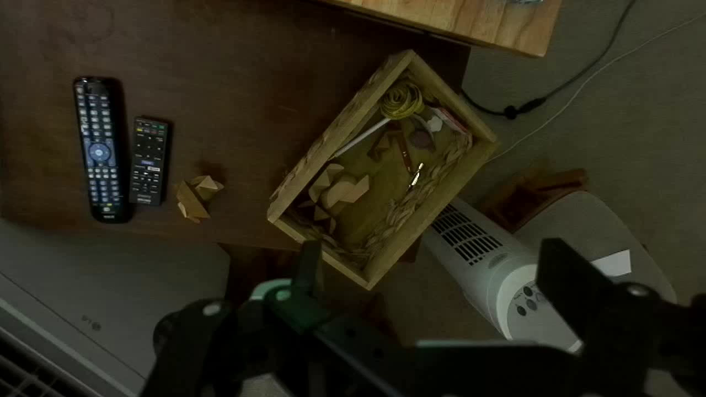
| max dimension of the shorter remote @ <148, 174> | 128 millimetres |
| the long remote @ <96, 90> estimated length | 210 millimetres |
